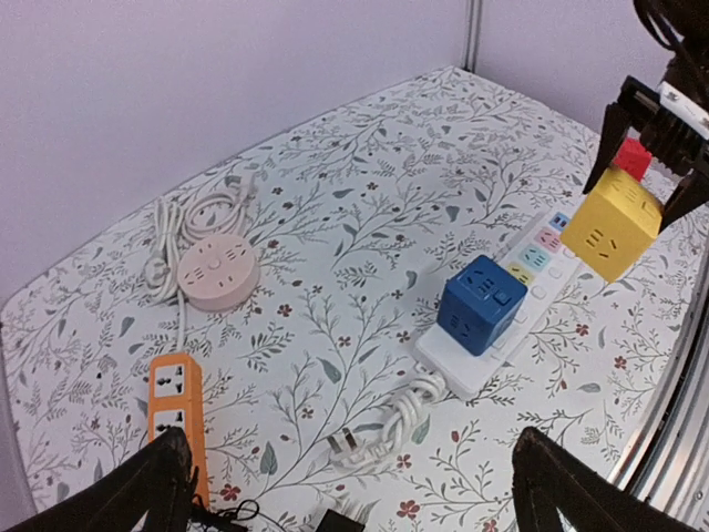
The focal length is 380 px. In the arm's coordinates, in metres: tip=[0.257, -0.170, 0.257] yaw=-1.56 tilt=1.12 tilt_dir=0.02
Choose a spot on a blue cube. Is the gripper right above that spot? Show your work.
Blue cube: pixel (481, 299)
Spot straight below the gripper: (360, 503)
Offset right in the picture ≈ 0.108 m
Offset up in the picture ≈ 0.156 m
Picture right, in the arm's axes = (cos(yaw), sin(yaw)) = (cos(-1.56), sin(-1.56)) = (0.011, -1.000)
Picture up, in the arm's axes = (-sin(yaw), cos(yaw)) = (1.000, 0.011)
Move = offset right · picture right + offset up · picture up = 0.108 · (0.011, -1.000) + 0.156 · (1.000, 0.011) = (0.157, -0.106) m
New position = tip + move = (0.257, -0.170) + (0.157, -0.106) = (0.414, -0.276) m
Distance to move = √(0.157² + (-0.106)²) = 0.189 m
Lined up (within 0.02 m)? 0.189 ≥ 0.02, so no
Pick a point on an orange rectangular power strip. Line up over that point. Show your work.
Orange rectangular power strip: pixel (175, 374)
Spot straight below the gripper: (360, 503)
Offset right in the picture ≈ -0.185 m
Offset up in the picture ≈ 0.112 m
Picture right, in the arm's axes = (cos(yaw), sin(yaw)) = (cos(-1.56), sin(-1.56)) = (0.011, -1.000)
Picture up, in the arm's axes = (-sin(yaw), cos(yaw)) = (1.000, 0.011)
Move = offset right · picture right + offset up · picture up = -0.185 · (0.011, -1.000) + 0.112 · (1.000, 0.011) = (0.110, 0.186) m
New position = tip + move = (0.257, -0.170) + (0.110, 0.186) = (0.367, 0.016) m
Distance to move = √(0.110² + 0.186²) = 0.216 m
Lined up to begin with (within 0.02 m)? 0.216 ≥ 0.02, so no
